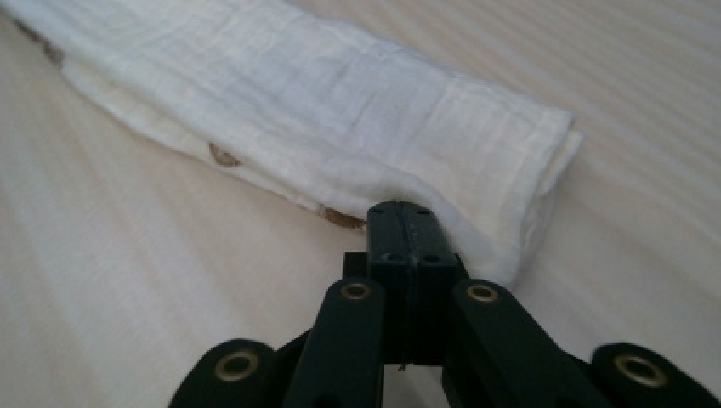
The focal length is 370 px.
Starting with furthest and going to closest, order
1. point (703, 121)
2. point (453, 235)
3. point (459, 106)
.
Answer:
point (703, 121), point (459, 106), point (453, 235)

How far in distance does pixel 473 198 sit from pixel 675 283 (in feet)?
0.234

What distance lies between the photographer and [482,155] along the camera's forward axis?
10.0cm

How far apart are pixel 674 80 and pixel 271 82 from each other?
0.151m

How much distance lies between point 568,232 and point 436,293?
0.223 feet

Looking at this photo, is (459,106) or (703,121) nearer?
(459,106)

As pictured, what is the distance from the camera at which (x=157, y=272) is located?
114 millimetres

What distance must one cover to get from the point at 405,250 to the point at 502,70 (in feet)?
0.339

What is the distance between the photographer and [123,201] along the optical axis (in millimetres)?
124

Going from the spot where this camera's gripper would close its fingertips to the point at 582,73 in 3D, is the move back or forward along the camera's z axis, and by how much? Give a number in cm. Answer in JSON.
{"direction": "forward", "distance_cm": 3.1}

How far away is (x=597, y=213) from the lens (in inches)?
4.69

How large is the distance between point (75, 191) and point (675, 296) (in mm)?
194

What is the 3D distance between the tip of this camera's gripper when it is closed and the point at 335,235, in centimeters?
2.0

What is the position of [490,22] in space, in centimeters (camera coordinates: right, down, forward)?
(5.5, -7.7, 15.6)

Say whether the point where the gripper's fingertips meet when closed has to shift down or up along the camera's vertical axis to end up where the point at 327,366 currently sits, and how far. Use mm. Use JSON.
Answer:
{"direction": "down", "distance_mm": 17}

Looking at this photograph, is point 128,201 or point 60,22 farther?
point 60,22

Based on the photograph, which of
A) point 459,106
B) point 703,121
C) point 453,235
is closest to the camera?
point 453,235

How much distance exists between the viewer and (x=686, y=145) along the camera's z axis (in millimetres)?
129

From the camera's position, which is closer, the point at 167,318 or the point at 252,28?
the point at 167,318

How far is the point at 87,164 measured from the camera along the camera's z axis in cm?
13.1

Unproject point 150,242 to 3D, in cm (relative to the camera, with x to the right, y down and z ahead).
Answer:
(-6.7, 1.2, 11.8)

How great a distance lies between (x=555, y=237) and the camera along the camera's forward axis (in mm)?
116

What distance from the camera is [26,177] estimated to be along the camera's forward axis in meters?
0.129

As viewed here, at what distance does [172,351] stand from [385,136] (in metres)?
0.086

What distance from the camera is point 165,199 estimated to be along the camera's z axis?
0.408ft

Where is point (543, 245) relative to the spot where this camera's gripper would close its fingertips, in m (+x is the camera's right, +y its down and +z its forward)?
(0.047, 0.006, 0.000)

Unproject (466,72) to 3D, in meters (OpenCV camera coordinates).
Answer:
(0.042, -0.051, 0.144)
